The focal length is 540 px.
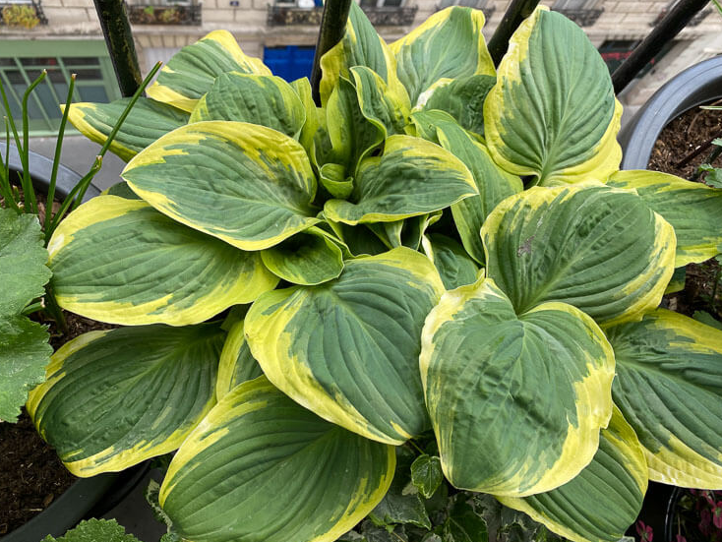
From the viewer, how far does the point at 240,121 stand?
1.96 ft

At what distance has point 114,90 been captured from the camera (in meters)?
1.43

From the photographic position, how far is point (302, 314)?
20.3 inches

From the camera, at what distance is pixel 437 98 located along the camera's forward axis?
685 mm

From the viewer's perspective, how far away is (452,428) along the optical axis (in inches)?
16.5

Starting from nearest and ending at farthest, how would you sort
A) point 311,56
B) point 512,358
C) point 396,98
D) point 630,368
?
1. point 512,358
2. point 630,368
3. point 396,98
4. point 311,56

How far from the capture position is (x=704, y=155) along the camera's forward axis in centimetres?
89

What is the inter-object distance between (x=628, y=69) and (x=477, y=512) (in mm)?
660

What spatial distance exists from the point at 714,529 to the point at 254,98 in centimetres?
83

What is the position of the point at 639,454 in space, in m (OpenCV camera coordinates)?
(0.26, 0.17, 0.51)

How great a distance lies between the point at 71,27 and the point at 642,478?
1680 mm

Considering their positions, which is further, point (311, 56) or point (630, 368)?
point (311, 56)

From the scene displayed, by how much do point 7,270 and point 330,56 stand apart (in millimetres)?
414

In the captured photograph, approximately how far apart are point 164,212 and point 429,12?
6.22 feet

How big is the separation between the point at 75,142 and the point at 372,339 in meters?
0.84

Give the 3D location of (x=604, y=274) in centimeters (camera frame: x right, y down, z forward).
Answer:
(24, 0, 53)

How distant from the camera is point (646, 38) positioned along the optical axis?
0.76 meters

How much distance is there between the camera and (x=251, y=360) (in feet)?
1.82

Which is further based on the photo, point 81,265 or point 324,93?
point 324,93

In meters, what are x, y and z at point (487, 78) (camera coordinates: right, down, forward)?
(0.16, -0.24, 0.68)

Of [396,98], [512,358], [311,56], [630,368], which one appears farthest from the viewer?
[311,56]

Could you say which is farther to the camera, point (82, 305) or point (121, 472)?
point (121, 472)

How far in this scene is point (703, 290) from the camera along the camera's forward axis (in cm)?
77
